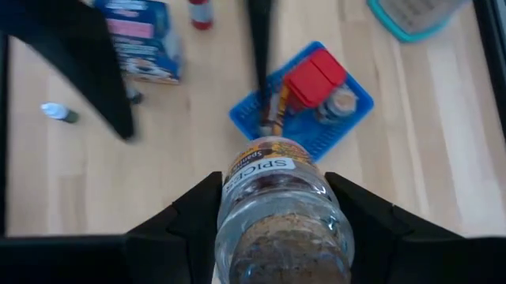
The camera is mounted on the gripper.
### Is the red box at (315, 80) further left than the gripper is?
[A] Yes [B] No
B

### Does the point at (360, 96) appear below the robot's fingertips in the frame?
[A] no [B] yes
A

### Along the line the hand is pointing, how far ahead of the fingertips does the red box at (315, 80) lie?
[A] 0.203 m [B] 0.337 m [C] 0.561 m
A

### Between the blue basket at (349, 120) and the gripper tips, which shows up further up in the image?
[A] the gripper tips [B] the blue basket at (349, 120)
B

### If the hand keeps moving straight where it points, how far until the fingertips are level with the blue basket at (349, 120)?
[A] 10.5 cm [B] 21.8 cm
B

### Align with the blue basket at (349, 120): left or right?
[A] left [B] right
B

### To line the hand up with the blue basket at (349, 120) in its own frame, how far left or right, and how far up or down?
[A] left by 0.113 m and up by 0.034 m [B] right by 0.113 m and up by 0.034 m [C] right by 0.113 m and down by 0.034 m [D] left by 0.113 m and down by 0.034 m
C

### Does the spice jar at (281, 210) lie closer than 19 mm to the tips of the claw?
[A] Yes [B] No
B

